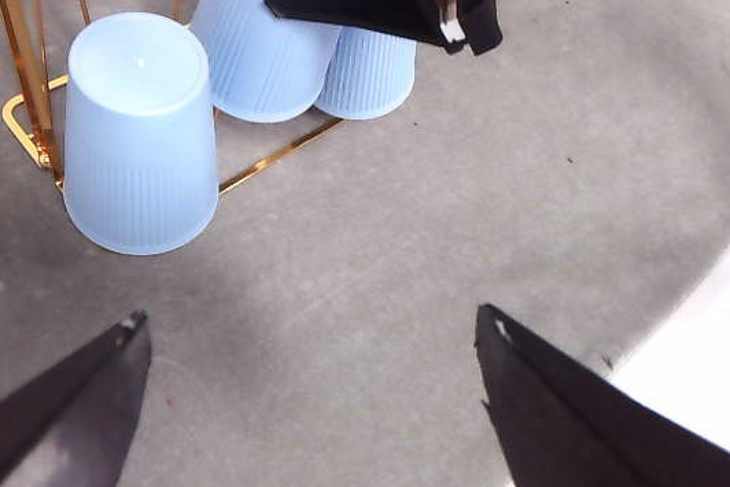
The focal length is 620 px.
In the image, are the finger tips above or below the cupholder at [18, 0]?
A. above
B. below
B
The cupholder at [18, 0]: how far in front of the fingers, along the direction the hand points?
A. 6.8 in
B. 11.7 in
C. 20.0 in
A
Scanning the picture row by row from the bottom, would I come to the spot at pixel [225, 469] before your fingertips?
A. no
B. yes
B
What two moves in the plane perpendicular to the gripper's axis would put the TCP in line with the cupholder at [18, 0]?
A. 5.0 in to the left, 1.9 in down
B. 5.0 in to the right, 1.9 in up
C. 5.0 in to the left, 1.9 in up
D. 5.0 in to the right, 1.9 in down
C
